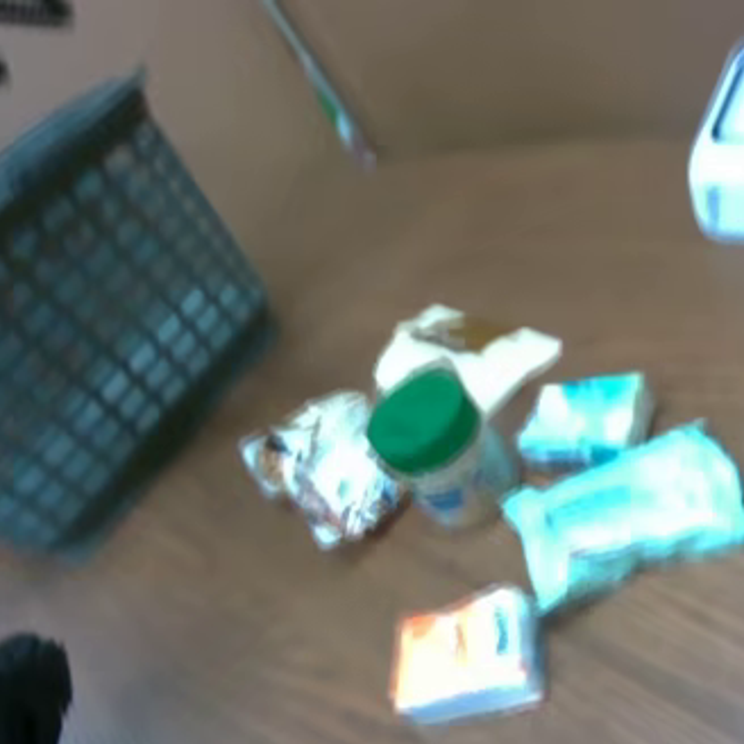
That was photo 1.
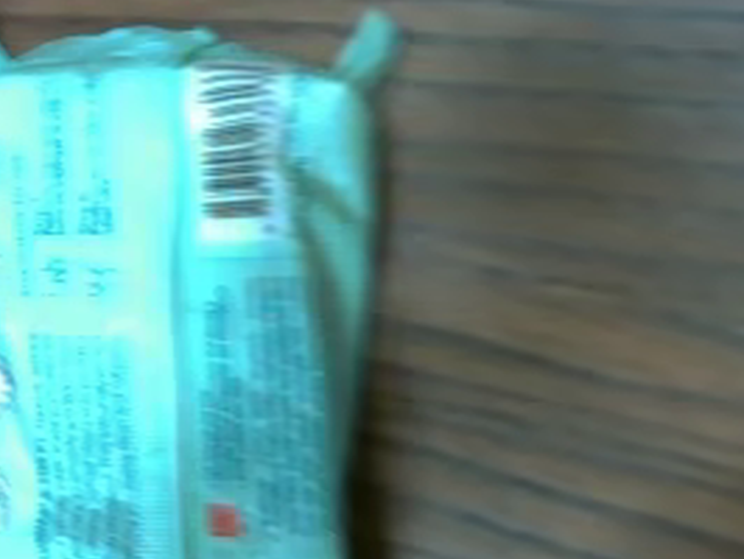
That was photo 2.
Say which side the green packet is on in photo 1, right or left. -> right
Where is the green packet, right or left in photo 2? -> left
